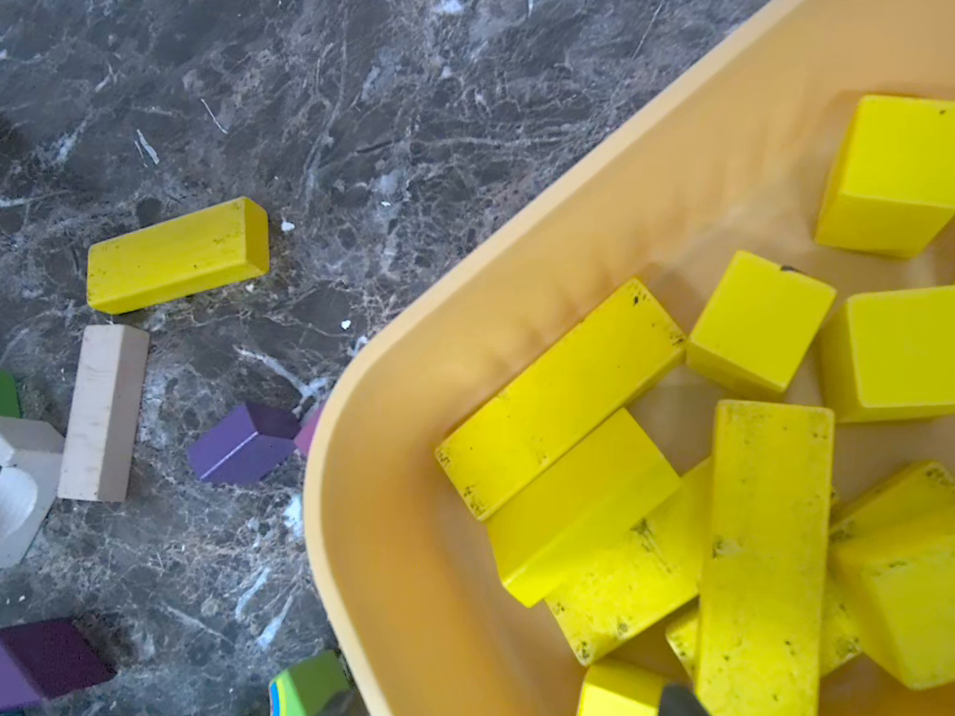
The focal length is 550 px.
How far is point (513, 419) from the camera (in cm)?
18.9
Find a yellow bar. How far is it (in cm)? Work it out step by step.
Pixel: (205, 250)
Edge pixels: (167, 221), (187, 294)
Apparent span = sqrt((187 - 167)**2 + (294 - 221)**2) = 76 px
True span ~ 3.3 cm
Depth = focal length * true span / apparent span = 550 * 3.3 / 76 = 23.9 cm
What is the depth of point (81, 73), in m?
0.307
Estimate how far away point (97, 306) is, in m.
0.258
